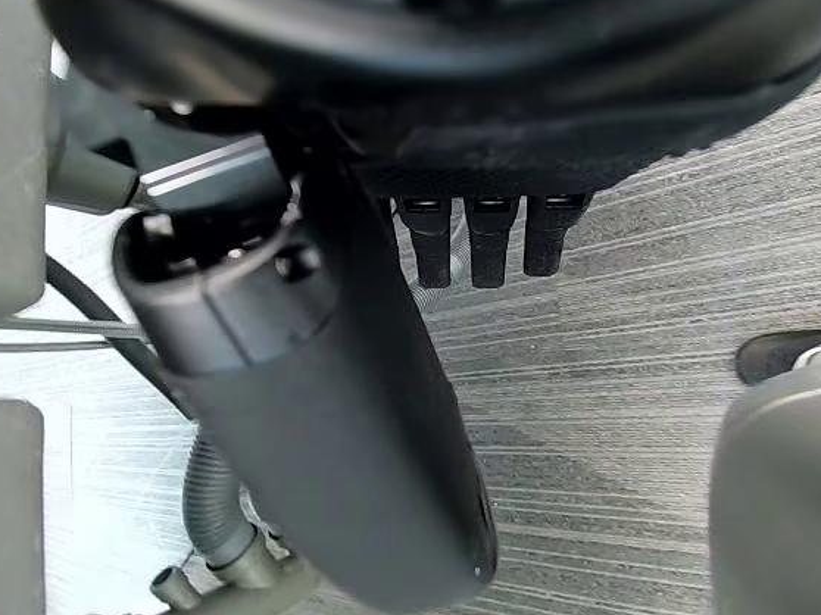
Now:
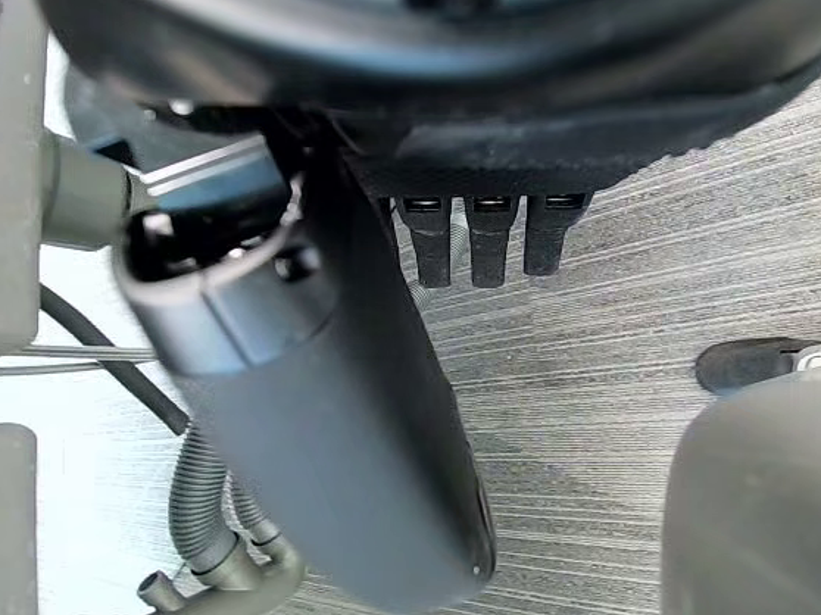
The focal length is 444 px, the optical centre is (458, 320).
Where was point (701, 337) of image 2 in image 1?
[741, 328]
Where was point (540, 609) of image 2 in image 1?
[562, 609]
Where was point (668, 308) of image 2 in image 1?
[706, 296]
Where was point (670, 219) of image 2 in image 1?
[710, 202]
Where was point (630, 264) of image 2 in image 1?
[665, 249]
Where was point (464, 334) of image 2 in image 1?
[484, 322]
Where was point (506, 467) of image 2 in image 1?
[528, 461]
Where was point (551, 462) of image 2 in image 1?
[576, 457]
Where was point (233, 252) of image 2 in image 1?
on the gripper
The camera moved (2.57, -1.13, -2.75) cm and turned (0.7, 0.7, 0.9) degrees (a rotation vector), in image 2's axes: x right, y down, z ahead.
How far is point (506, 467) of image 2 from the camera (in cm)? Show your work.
Match in image 1: (528, 461)
Lens distortion: small
Without the rotation = (528, 461) rotated by (-0.7, -0.7, -0.9) degrees = (525, 466)
Disparity in x = 525 - 506 = 19 px
Pixels from centre = 525 - 458 = 67 px
Depth = (focal length · move right - pixels from centre · move ahead) / disparity = (444 · 2.57 - 67 · (-2.75)) / 19 = (1141.08 - (-184.25)) / 19 = 1325.33 / 19 = 69.8 cm
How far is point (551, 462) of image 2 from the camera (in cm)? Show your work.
Match in image 1: (576, 457)
Lens distortion: small
Without the rotation = (576, 457) rotated by (-0.7, -0.7, -0.9) degrees = (573, 461)
Disparity in x = 573 - 551 = 22 px
Pixels from centre = 573 - 458 = 115 px
Depth = (focal length · move right - pixels from centre · move ahead) / disparity = (444 · 2.57 - 115 · (-2.75)) / 22 = (1141.08 - (-316.25)) / 22 = 1457.33 / 22 = 66.2 cm
